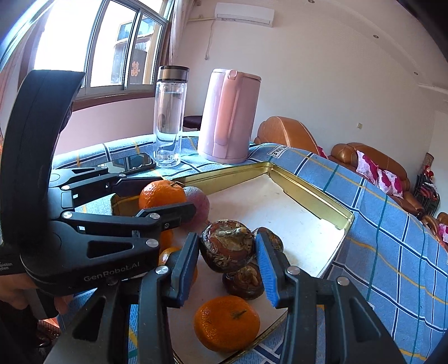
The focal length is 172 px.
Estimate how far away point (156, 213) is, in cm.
11.5
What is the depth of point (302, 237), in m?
0.223
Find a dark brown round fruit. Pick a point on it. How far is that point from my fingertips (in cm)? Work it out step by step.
Where the fingertips would meet: pixel (227, 240), depth ≈ 12.9 cm
Dark brown round fruit: pixel (227, 249), depth ≈ 10.9 cm
Ahead = object depth − fingertip depth = 10.9 − 12.9 = -2.0 cm
Right of the fingertips ≈ 0.0 cm
Down from the fingertips ≈ 0.1 cm
Distance = √(ahead² + right² + down²) = √((-2.0)² + 0.0² + 0.1²) = 2.0 cm
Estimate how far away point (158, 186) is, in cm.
14.3
